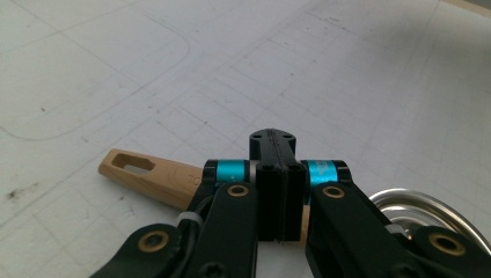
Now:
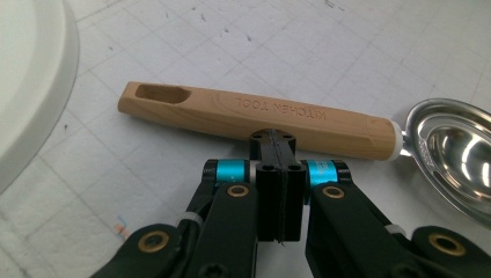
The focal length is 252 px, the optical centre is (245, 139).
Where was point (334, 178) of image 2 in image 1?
on the gripper
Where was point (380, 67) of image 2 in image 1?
hidden
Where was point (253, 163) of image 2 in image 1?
on the gripper
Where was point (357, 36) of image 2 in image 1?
hidden
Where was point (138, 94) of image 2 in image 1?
moved
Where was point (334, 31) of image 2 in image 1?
hidden
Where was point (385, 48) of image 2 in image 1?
hidden
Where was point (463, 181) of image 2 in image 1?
out of view
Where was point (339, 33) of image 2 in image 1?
hidden
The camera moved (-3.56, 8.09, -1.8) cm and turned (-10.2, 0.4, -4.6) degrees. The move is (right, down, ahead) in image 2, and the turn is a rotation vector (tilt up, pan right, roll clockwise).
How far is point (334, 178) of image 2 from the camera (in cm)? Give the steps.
Same point in image 1: it moves with the camera, so can't triangulate
Depth ≈ 7.6 cm
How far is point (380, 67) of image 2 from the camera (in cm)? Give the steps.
Same point in image 1: hidden, so can't triangulate
Depth ≈ 15.8 cm
